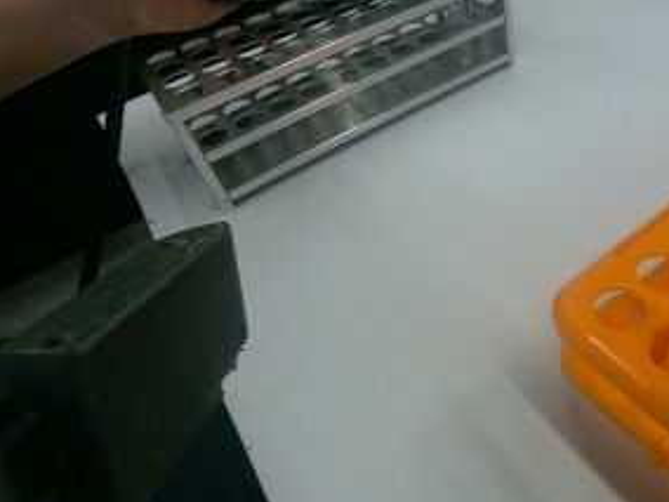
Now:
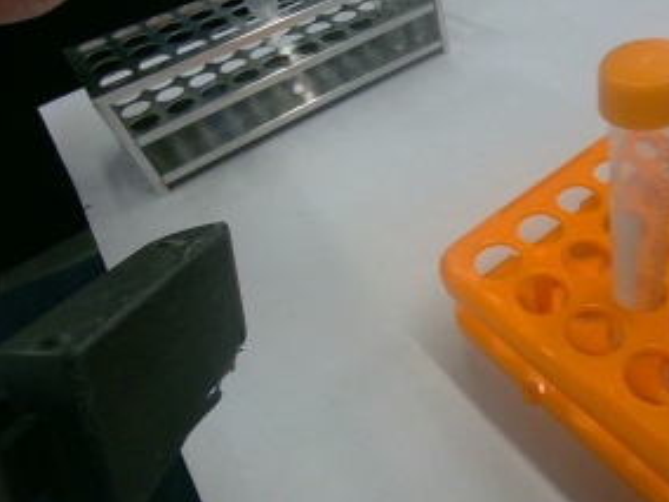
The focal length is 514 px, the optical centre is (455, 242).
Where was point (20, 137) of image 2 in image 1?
[64, 139]
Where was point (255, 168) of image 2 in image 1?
[321, 186]
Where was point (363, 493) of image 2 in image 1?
out of view
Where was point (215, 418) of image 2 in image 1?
[294, 458]
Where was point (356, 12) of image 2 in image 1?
[422, 24]
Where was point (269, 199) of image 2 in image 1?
[339, 219]
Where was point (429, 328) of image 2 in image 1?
[524, 370]
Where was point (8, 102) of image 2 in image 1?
[55, 104]
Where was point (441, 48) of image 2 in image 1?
[508, 62]
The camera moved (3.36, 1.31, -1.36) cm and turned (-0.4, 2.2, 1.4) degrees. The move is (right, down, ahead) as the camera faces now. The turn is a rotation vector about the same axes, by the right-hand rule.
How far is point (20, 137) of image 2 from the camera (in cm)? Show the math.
Same point in image 1: (64, 139)
Lens distortion: small
Without the rotation = (64, 139) rotated by (0.4, -2.2, -1.4) degrees = (29, 142)
Shift in x = 29 − 20 = 9 px, too small to triangulate
Depth by eye ≈ 112.9 cm
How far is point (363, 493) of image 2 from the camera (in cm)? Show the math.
Same point in image 1: out of view, so can't triangulate
Depth by eye ≈ 18.4 cm
